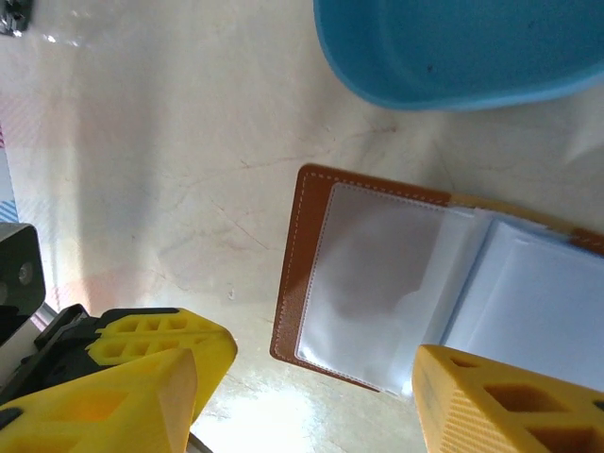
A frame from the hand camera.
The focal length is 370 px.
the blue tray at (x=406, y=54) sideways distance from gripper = 4 cm to the right
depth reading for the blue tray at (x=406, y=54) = 15 cm
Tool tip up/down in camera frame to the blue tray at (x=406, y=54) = up
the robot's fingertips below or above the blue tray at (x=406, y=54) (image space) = below
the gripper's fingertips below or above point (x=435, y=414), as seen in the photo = above
